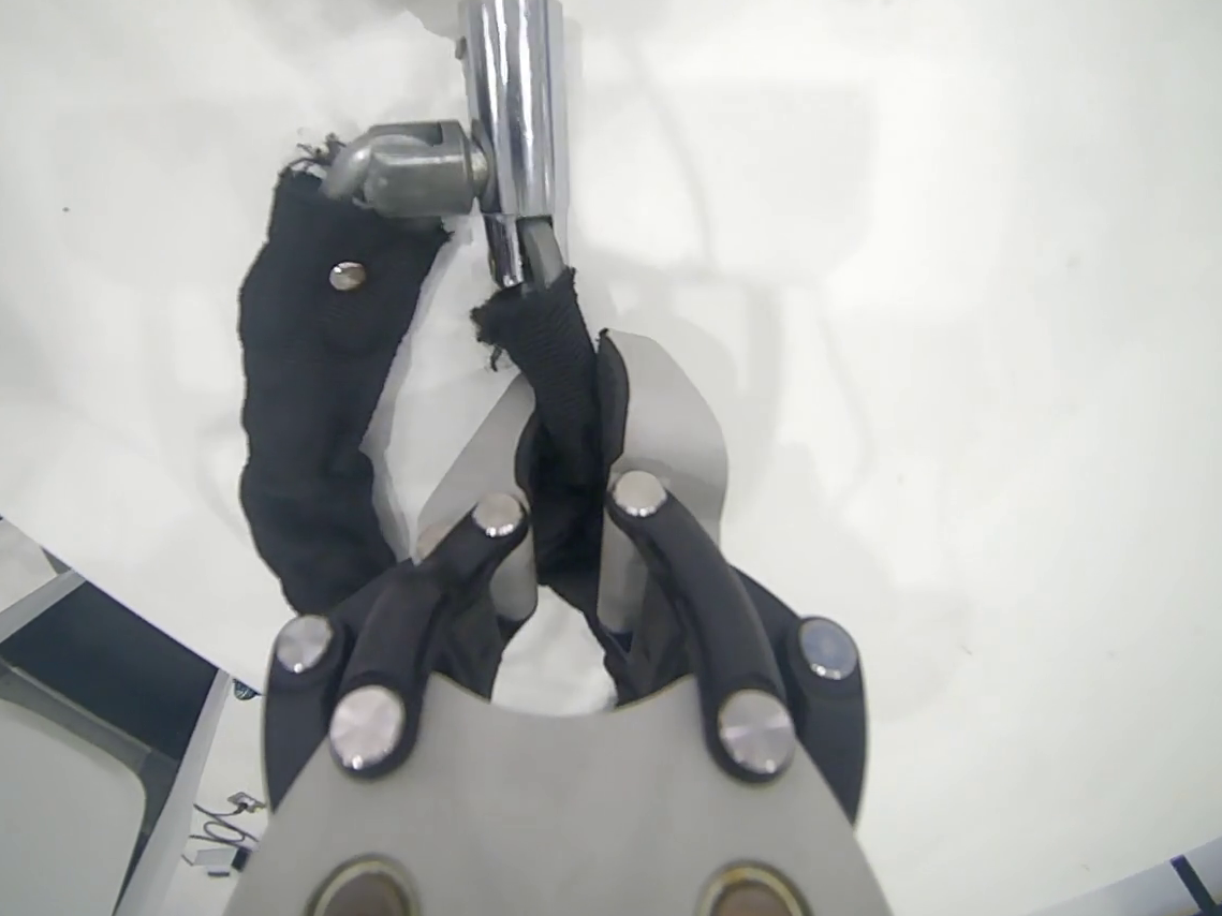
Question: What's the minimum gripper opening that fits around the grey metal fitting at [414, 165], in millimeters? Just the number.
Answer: 16

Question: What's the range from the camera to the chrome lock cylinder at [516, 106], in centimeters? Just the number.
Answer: 8.6

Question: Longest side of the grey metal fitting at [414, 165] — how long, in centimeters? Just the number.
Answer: 3.0

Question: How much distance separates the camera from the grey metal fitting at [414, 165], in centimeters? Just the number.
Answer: 8.8

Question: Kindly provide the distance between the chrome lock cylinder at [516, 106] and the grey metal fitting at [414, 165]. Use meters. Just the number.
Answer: 0.020

